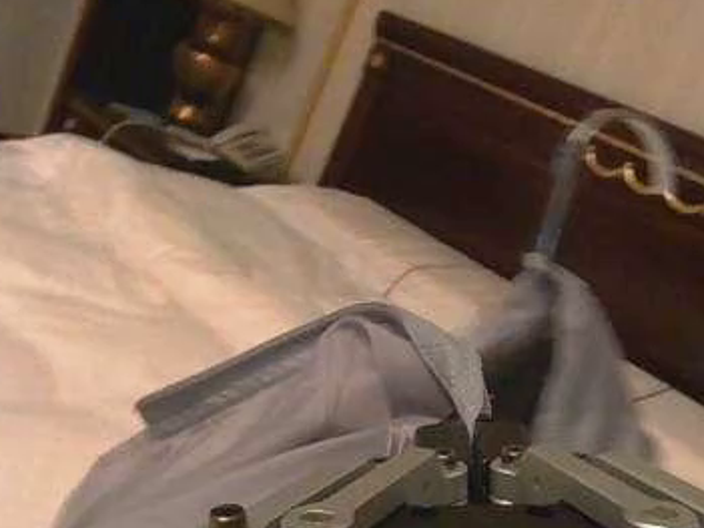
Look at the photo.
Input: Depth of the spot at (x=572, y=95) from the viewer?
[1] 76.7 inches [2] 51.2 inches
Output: 1
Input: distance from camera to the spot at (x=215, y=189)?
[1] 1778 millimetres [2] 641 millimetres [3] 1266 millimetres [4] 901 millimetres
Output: 1
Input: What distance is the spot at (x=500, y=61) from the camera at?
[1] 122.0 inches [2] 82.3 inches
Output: 2
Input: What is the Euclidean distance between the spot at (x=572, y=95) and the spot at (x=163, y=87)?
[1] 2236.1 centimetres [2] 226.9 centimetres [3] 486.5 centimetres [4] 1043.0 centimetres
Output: 2
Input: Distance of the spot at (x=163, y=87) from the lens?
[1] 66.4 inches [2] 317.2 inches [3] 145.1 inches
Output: 3
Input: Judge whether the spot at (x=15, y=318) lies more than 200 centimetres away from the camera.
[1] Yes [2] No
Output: 2
